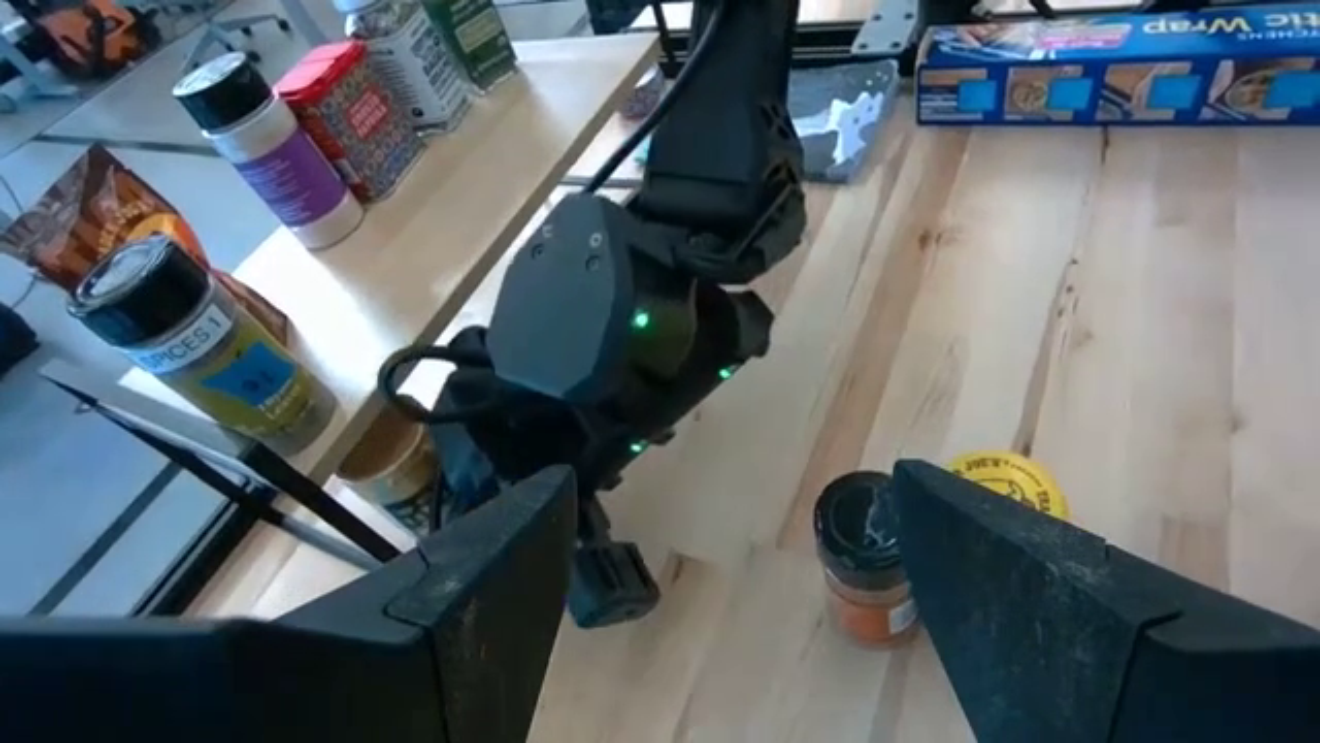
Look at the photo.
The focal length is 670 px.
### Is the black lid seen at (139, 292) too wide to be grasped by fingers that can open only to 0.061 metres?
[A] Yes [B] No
B

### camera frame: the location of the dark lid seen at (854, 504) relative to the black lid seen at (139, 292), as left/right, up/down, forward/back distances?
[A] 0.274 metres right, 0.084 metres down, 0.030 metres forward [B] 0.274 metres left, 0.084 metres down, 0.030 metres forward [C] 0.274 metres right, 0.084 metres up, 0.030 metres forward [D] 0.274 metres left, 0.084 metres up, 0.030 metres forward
A

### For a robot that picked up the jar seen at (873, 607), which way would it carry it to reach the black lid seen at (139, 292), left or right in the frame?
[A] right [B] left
B

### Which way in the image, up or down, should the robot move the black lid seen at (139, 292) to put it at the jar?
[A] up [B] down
B

